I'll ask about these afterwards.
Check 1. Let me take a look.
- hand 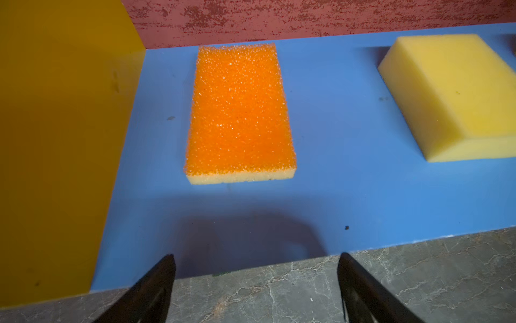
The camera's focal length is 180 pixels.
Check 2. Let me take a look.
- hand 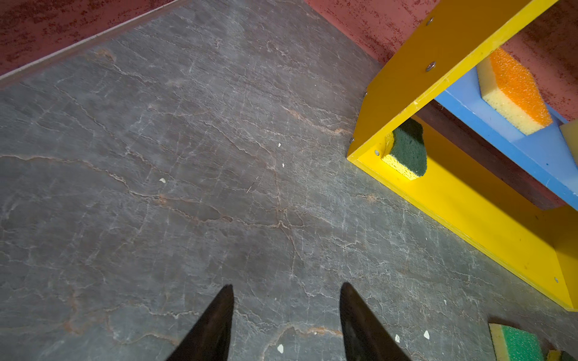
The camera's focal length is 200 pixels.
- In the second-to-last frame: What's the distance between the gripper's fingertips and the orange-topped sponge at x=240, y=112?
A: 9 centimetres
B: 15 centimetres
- A
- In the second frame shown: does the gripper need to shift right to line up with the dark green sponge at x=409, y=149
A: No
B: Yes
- B
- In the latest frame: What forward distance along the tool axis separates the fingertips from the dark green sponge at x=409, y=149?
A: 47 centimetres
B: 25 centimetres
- B
